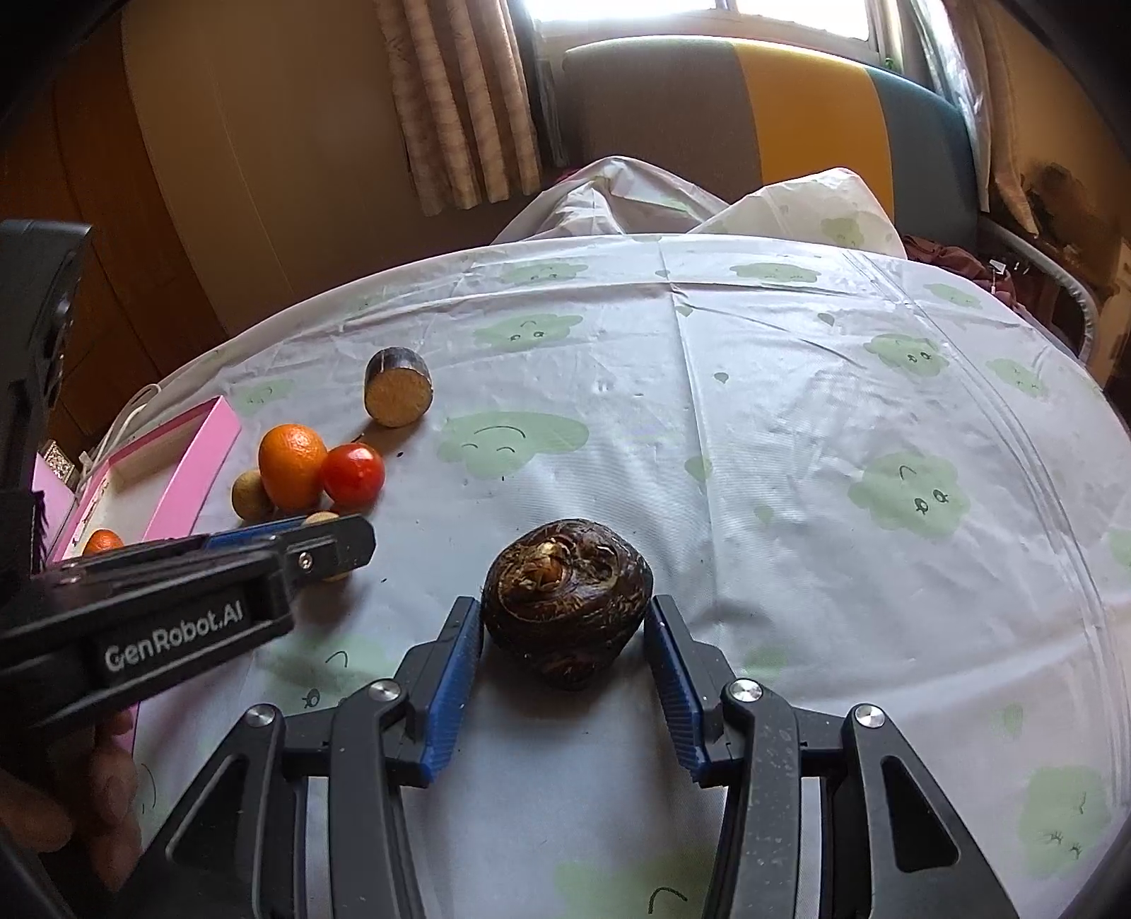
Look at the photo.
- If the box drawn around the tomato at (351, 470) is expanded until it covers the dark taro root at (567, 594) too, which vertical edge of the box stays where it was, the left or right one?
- Left.
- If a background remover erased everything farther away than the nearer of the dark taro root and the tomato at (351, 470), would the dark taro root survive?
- Yes.
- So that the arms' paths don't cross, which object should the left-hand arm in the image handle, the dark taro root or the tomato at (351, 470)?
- The tomato.
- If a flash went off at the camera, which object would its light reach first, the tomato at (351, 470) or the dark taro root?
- The dark taro root.
